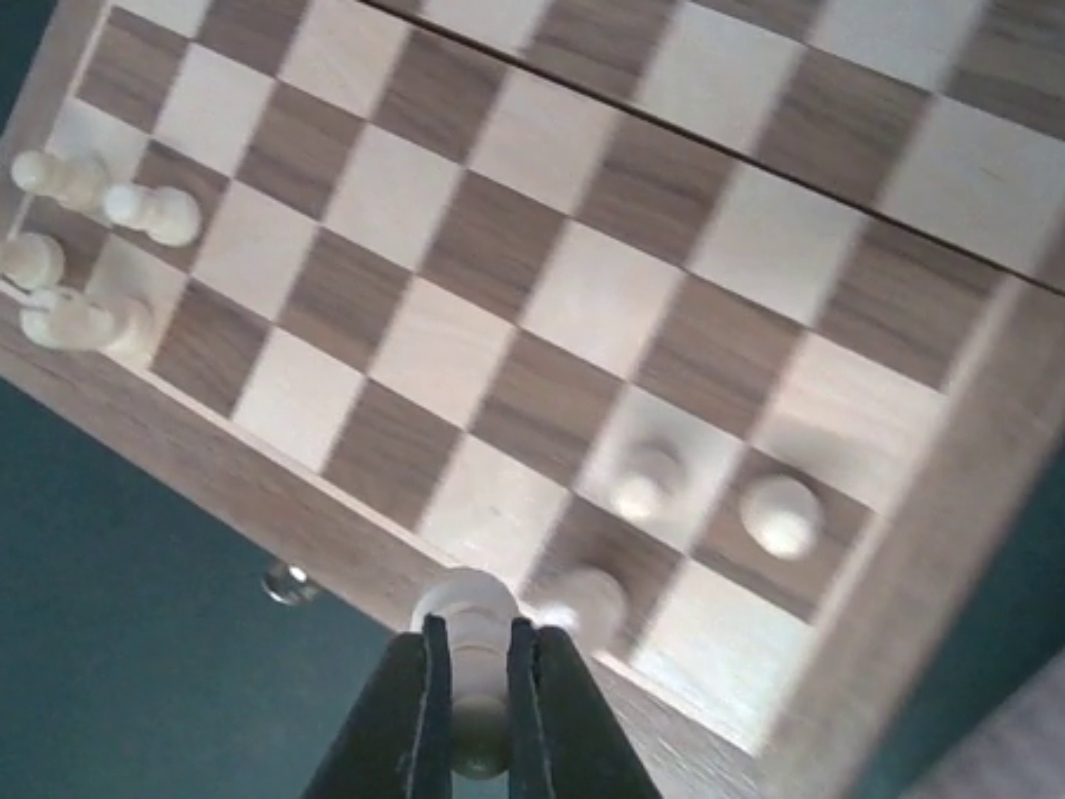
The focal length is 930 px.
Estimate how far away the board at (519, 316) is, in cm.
23.3
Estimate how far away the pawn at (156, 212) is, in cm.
25.8
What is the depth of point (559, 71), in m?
0.227
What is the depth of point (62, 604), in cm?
29.9
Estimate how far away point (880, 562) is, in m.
0.202
